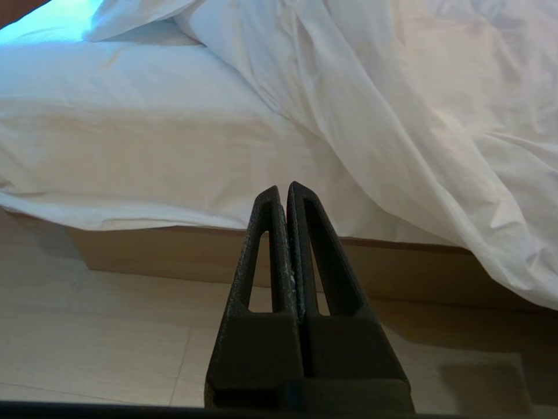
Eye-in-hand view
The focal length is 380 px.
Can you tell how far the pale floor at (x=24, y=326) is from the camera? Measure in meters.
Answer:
0.906 meters
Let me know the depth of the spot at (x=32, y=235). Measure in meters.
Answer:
1.106 meters
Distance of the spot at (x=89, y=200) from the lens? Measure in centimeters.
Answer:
73.7 centimeters
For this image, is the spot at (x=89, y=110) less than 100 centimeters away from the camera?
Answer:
Yes
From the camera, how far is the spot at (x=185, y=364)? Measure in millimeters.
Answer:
850 millimeters
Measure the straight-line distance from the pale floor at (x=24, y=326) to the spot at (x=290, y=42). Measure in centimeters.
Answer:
92.8 centimeters
